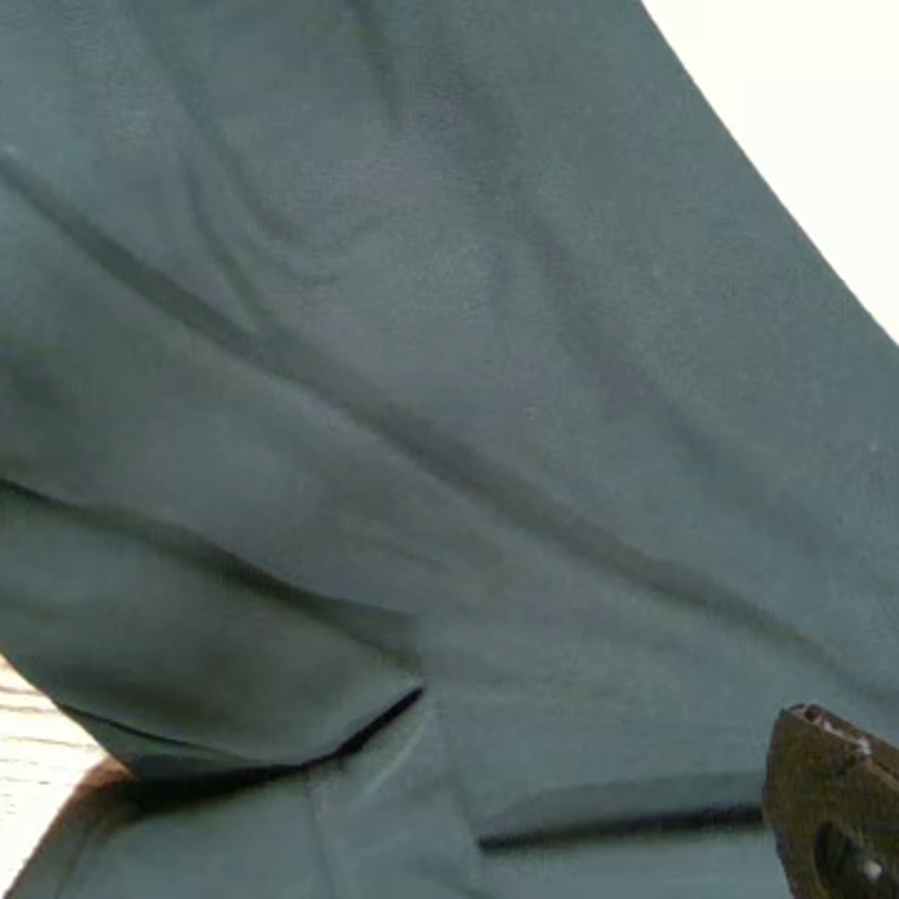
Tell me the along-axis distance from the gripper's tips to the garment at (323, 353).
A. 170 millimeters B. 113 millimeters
A.

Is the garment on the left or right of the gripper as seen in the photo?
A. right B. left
B.

